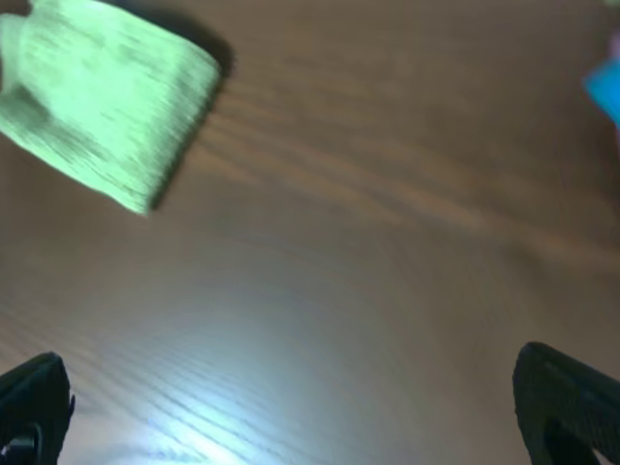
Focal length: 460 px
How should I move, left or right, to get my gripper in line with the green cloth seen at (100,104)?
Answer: Left for the green cloth seen at (100,104).
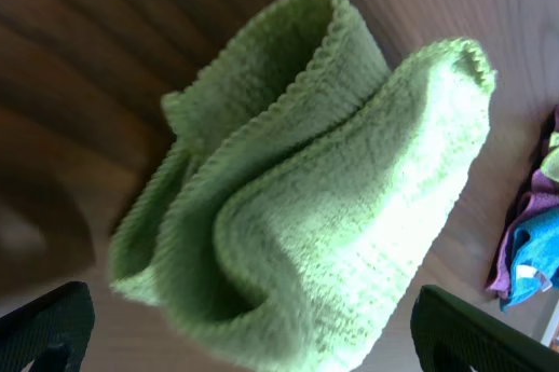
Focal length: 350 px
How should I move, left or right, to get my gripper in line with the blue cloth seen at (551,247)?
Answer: Right for the blue cloth seen at (551,247).
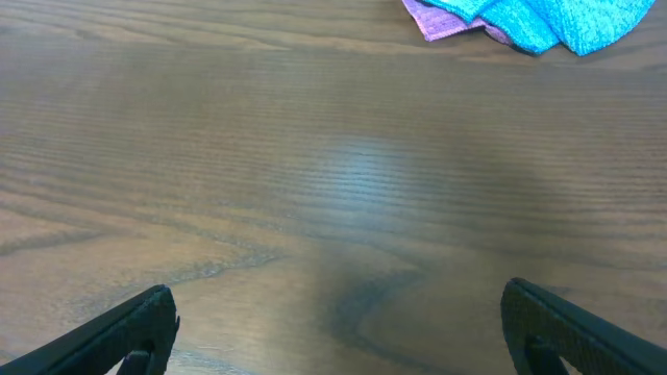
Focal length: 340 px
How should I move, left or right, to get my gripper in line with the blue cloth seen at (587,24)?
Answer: Right for the blue cloth seen at (587,24).
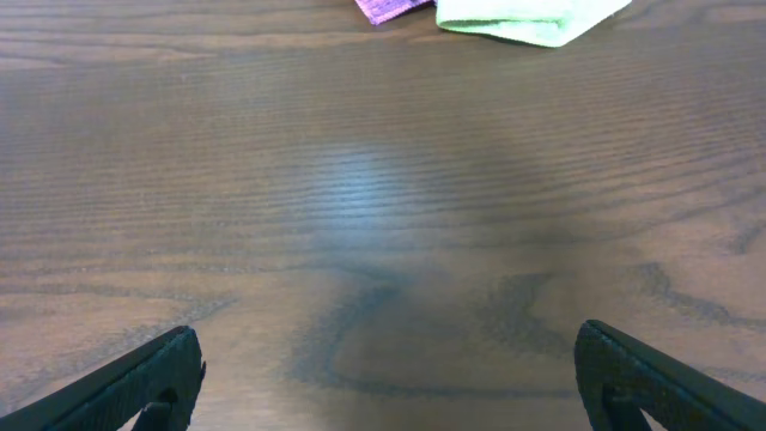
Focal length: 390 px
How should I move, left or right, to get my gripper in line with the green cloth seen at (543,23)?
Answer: Right for the green cloth seen at (543,23).
